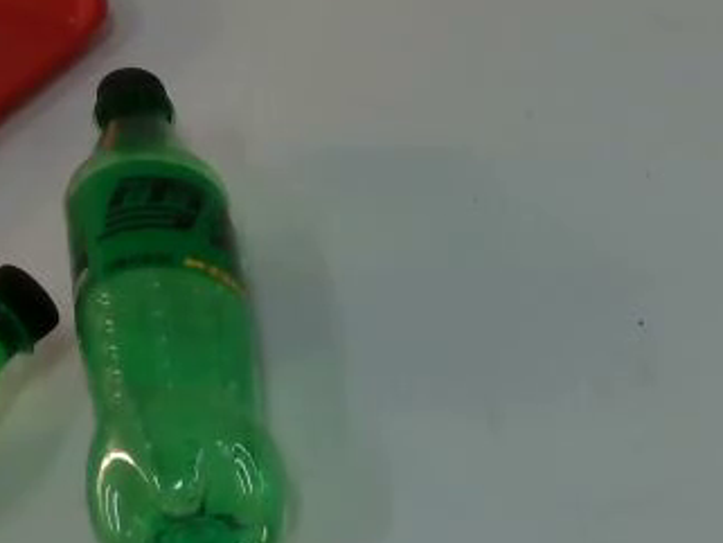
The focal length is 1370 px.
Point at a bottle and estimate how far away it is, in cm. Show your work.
Pixel: (183, 472)
Opposite edges: (78, 334), (253, 321)
Size in pixels = √((253 − 78)² + (334 − 321)²) = 175 px
Actual size ≈ 5.7 cm
Distance = focal length × actual size / size in pixels = 1370 × 5.7 / 175 = 44.6 cm
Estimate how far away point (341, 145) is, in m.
0.60
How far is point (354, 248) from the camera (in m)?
0.56
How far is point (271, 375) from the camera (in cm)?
51.6
